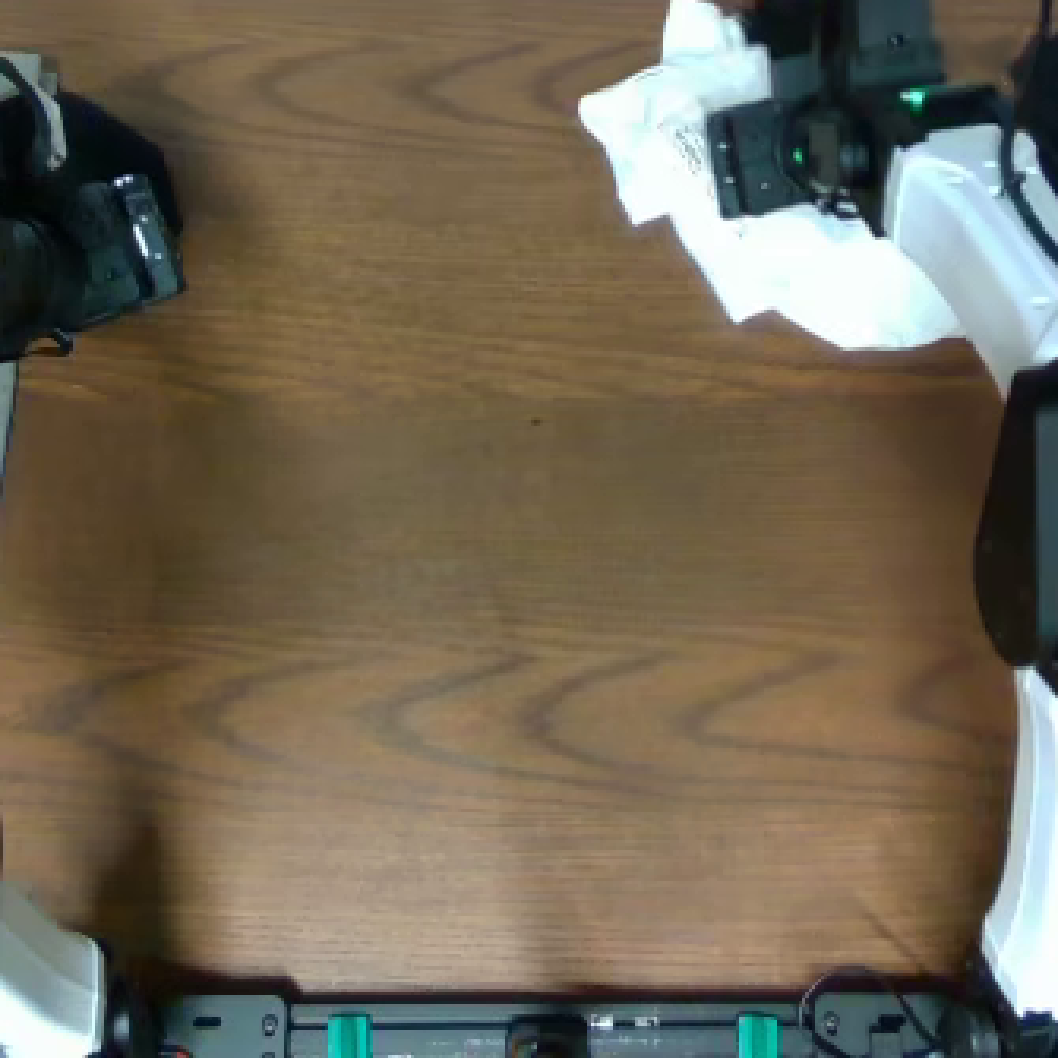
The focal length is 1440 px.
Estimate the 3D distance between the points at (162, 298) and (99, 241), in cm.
4.4
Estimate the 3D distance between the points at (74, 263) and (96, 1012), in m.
0.37
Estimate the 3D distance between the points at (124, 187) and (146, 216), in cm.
2.3
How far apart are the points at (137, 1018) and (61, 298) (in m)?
0.36
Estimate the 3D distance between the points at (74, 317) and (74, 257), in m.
0.03
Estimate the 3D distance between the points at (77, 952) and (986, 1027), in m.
0.44
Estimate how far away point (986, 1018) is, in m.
0.70
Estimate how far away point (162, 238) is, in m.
0.78
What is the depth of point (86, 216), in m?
0.76
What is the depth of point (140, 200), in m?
0.78
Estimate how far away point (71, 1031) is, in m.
0.65
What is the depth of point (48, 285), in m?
0.72
